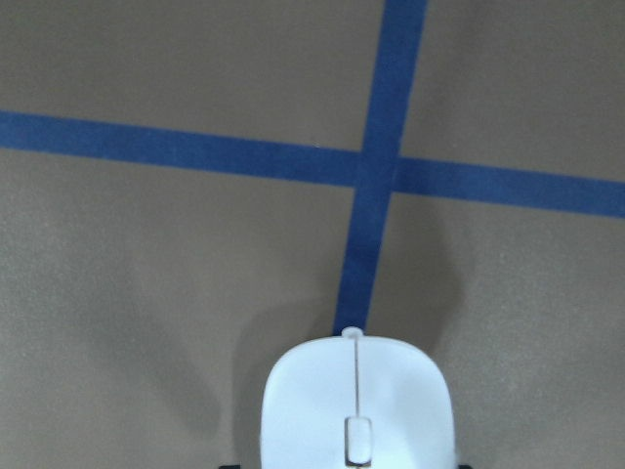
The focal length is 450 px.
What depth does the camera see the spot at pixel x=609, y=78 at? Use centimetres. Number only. 11.3
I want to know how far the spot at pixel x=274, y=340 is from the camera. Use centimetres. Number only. 14.3
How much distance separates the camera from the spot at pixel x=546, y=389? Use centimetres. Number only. 14.9
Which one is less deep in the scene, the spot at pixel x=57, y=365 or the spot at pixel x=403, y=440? spot at pixel x=403, y=440
